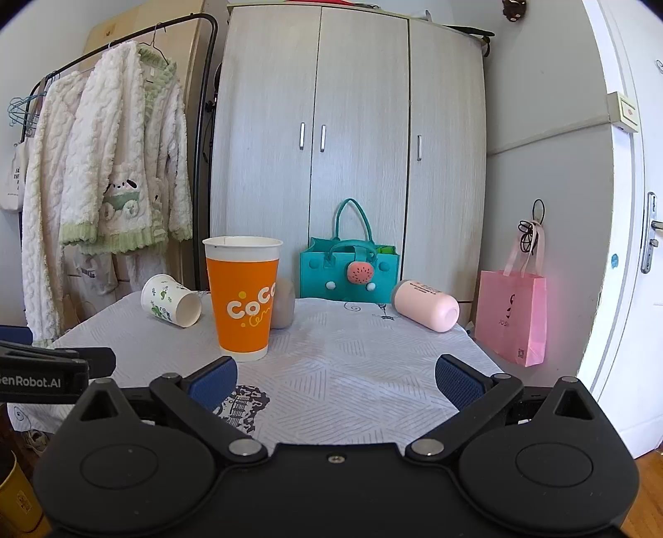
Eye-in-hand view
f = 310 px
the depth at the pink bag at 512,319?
82.9 cm
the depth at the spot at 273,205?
101.2 cm
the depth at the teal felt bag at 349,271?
87.8 cm
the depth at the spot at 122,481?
3.9 cm
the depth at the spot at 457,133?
101.9 cm
